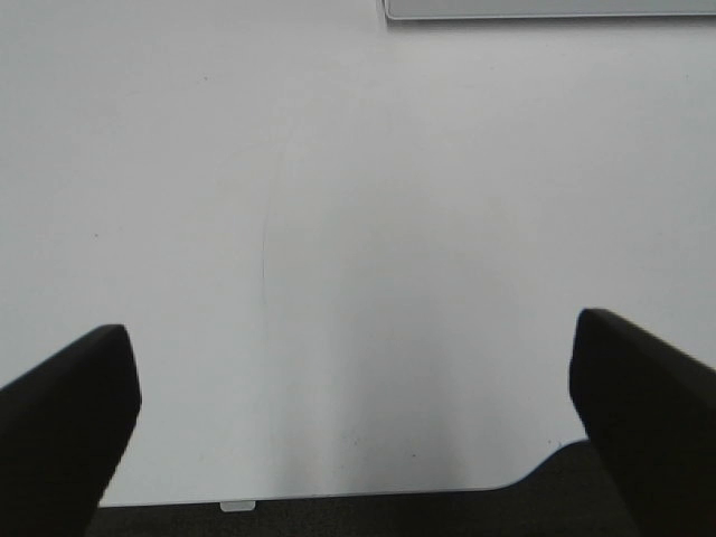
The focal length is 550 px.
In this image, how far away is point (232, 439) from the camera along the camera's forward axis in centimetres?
32.0

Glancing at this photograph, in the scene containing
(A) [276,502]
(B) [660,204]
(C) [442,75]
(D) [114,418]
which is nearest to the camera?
(D) [114,418]

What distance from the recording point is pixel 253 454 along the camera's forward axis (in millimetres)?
317

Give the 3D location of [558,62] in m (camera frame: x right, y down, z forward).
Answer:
(0.160, -0.143, 0.438)

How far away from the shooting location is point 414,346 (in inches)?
13.53

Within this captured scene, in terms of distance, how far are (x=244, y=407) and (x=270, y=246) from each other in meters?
0.105

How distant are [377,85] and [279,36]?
93mm

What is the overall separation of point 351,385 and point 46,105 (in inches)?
12.15

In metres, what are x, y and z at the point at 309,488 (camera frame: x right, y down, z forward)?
(-0.026, 0.136, 0.310)

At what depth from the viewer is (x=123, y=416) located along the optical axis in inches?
4.50

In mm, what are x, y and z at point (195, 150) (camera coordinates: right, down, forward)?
(-117, -68, 402)

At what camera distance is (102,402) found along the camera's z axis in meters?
0.106

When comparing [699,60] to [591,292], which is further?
[699,60]

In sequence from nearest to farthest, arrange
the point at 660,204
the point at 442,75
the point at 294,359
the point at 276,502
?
the point at 276,502 < the point at 294,359 < the point at 660,204 < the point at 442,75

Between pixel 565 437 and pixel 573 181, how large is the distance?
175 mm

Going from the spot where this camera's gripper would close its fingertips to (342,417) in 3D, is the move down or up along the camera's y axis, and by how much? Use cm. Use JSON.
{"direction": "down", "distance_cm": 7.0}

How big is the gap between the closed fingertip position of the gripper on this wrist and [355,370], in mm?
221

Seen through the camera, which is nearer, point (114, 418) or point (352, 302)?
point (114, 418)

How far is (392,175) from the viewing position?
1.298 ft

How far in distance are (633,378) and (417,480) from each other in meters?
0.239

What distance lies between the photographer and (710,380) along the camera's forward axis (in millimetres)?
88

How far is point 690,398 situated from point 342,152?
33.6 centimetres

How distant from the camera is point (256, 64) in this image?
436 millimetres

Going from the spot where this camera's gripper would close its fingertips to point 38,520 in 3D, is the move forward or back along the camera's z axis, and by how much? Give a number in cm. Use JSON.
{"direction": "back", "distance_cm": 3.5}

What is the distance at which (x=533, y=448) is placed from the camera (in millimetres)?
319

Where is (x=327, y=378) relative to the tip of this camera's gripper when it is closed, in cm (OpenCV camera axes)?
(-1.7, 5.0, 21.4)

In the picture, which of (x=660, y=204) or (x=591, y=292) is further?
(x=660, y=204)
